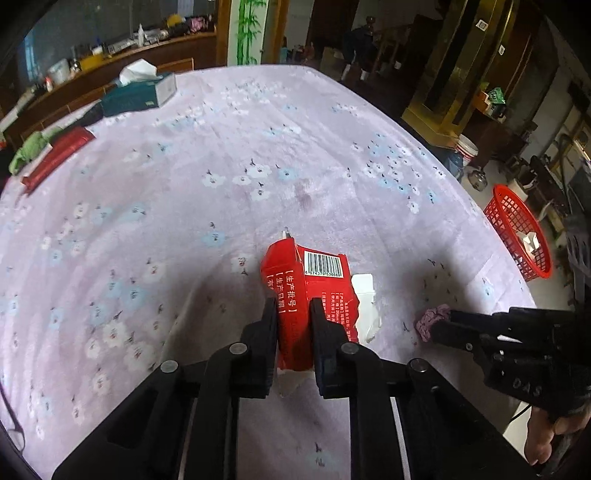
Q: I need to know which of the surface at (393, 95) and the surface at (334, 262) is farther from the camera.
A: It would be the surface at (393, 95).
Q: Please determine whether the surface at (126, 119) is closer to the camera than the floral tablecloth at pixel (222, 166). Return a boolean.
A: false
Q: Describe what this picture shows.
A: Black gripper jaws reach toward a crumpled red packet on a table with a pale flowered cover, with a cluttered room behind and another black gripper at the right.
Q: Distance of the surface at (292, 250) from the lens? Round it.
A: It's about 5in away.
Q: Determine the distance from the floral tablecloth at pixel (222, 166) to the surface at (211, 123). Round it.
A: It comes to 4in.
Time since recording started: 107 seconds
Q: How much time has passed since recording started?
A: 107 seconds have passed since recording started.
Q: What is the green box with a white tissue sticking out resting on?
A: on the cloth-covered table
